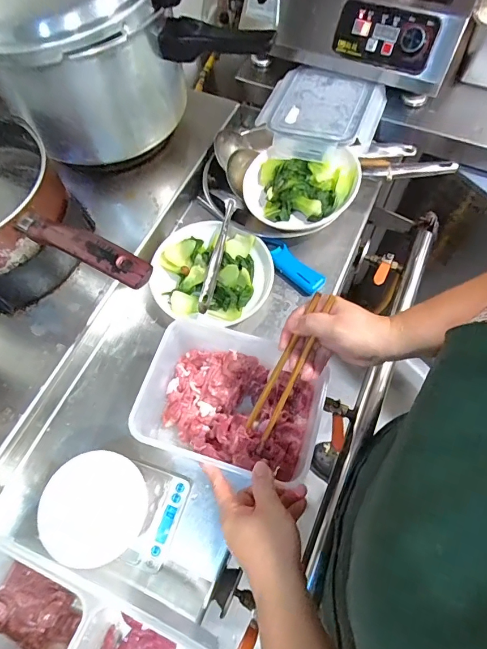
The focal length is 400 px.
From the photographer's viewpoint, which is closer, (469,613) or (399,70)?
(469,613)

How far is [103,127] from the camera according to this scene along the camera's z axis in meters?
0.579

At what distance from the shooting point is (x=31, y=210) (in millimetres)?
478

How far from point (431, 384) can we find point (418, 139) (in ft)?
2.052

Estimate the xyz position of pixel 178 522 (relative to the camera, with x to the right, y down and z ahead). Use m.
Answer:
(-0.079, 0.241, 0.480)

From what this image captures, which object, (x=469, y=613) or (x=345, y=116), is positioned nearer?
(x=469, y=613)

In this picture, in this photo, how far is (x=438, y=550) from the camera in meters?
0.173

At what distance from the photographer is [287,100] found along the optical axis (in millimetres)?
681

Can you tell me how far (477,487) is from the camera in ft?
0.593

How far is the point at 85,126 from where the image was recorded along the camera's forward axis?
565 millimetres

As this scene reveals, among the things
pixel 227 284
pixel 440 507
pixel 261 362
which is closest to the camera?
pixel 440 507

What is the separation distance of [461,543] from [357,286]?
1205mm

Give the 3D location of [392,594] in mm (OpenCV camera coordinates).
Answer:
(66, 119, 175)

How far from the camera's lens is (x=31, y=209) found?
1.568 ft

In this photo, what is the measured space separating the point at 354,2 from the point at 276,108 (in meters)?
0.199

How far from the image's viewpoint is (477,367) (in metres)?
0.218

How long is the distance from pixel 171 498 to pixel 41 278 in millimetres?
343

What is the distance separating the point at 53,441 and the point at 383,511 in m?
0.465

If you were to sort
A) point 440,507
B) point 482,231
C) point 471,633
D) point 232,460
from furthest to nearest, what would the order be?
point 482,231, point 232,460, point 440,507, point 471,633

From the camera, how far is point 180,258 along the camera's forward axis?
2.012 ft

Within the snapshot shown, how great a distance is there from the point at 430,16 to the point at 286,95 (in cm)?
24.3

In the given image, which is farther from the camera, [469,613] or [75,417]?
[75,417]

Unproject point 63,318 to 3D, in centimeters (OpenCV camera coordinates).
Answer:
(-30.4, -1.0, 66.7)
